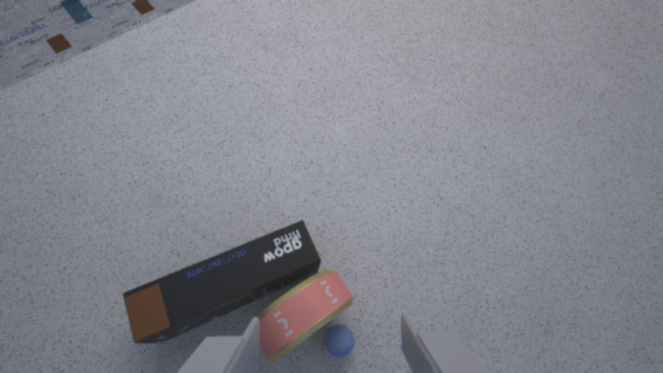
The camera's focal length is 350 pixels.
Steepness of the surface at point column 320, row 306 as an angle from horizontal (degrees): 16°
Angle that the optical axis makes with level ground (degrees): 65°
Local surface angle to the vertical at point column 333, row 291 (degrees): 51°
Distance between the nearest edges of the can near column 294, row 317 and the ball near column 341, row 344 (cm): 0.5 centimetres
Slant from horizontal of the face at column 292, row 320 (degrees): 15°
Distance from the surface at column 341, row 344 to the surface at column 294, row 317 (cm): 7.2 centimetres
